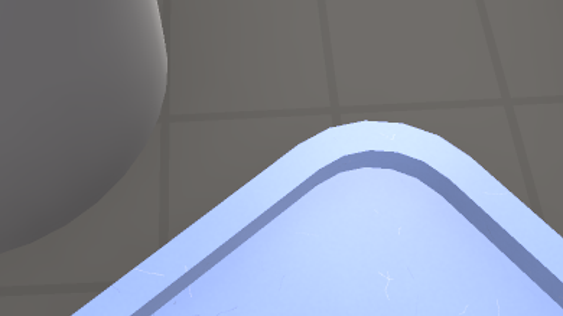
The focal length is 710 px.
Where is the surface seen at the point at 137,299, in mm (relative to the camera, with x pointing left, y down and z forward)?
(25, 24, 123)

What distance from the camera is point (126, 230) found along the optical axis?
0.139 meters

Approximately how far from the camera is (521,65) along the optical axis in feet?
0.524

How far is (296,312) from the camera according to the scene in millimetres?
130

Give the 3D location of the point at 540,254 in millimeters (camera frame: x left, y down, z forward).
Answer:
(-45, 17, 129)

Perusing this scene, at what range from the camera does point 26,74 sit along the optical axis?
0.100 m

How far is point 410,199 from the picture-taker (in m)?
0.141

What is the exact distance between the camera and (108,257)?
137mm

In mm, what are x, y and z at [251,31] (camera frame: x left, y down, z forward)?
(7, -29, 163)

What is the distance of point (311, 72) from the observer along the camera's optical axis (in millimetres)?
158

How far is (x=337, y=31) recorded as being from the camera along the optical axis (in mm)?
163

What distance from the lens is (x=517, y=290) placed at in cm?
13.3
